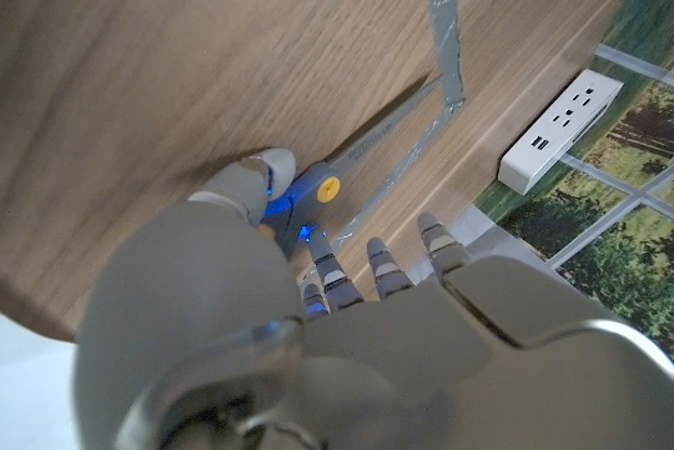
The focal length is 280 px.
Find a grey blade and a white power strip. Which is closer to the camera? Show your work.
Grey blade: at (343, 163), depth: about 16.4 cm
White power strip: at (577, 108), depth: about 34.6 cm
Comparison: 16.4 < 34.6
Answer: grey blade
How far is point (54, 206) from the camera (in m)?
0.096
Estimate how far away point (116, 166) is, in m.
0.100
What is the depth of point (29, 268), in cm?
10.4
